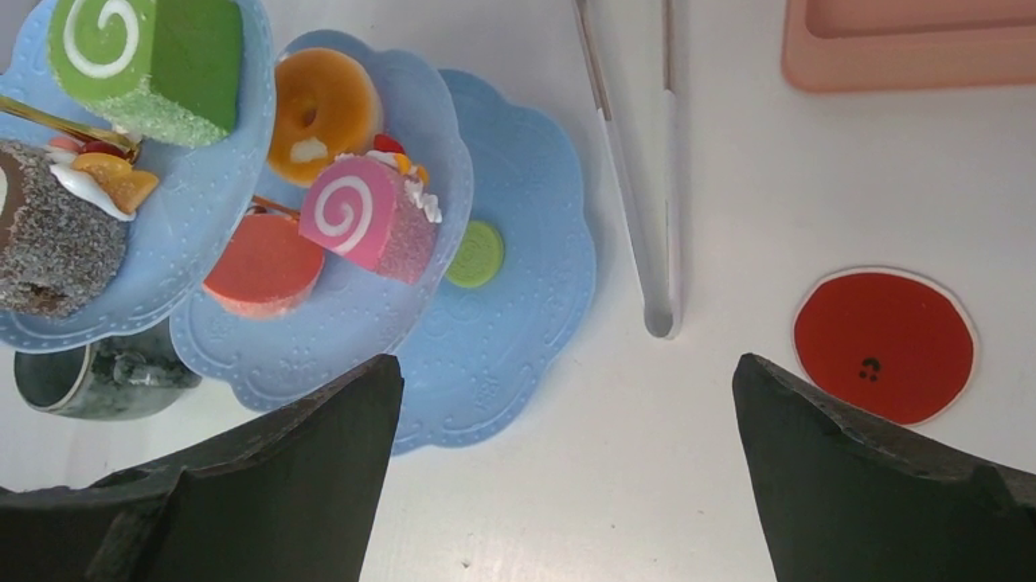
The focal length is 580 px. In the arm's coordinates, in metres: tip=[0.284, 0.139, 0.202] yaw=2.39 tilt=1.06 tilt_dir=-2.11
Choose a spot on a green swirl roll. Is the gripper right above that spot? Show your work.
Green swirl roll: at (147, 39)
Going straight down, the gripper lands at: (691, 373)
Gap right in the image ≈ -0.128 m
Gap up in the image ≈ 0.102 m
Image right, in the arm's axes = (cos(yaw), sin(yaw)) = (cos(2.39), sin(2.39)) = (-0.731, 0.683)
Image up, in the arm's axes = (-sin(yaw), cos(yaw)) = (-0.683, -0.731)
Move = gap right × image right + gap up × image up = -0.128 × (-0.731, 0.683) + 0.102 × (-0.683, -0.731) = (0.024, -0.162) m
Target = tip + move = (0.284, 0.139) + (0.024, -0.162) = (0.308, -0.023) m
Length of the move = √(0.024² + (-0.162)²) = 0.164 m
Lined up (within 0.02 m)? 0.164 ≥ 0.02, so no
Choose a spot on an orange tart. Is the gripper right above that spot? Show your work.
Orange tart: at (323, 106)
Going straight down, the gripper lands at: (691, 373)
Gap right in the image ≈ -0.153 m
Gap up in the image ≈ 0.129 m
Image right, in the arm's axes = (cos(yaw), sin(yaw)) = (cos(2.39), sin(2.39)) = (-0.731, 0.683)
Image up, in the arm's axes = (-sin(yaw), cos(yaw)) = (-0.683, -0.731)
Move = gap right × image right + gap up × image up = -0.153 × (-0.731, 0.683) + 0.129 × (-0.683, -0.731) = (0.024, -0.199) m
Target = tip + move = (0.284, 0.139) + (0.024, -0.199) = (0.308, -0.060) m
Length of the move = √(0.024² + (-0.199)²) = 0.200 m
Lined up (within 0.02 m)? 0.200 ≥ 0.02, so no
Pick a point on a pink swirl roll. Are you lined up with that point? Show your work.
Pink swirl roll: at (363, 218)
Going straight down, the gripper lands at: (691, 373)
Gap right in the image ≈ -0.119 m
Gap up in the image ≈ 0.068 m
Image right, in the arm's axes = (cos(yaw), sin(yaw)) = (cos(2.39), sin(2.39)) = (-0.731, 0.683)
Image up, in the arm's axes = (-sin(yaw), cos(yaw)) = (-0.683, -0.731)
Move = gap right × image right + gap up × image up = -0.119 × (-0.731, 0.683) + 0.068 × (-0.683, -0.731) = (0.041, -0.131) m
Target = tip + move = (0.284, 0.139) + (0.041, -0.131) = (0.325, 0.008) m
Length of the move = √(0.041² + (-0.131)²) = 0.137 m
Lined up (within 0.02 m)? 0.137 ≥ 0.02, so no
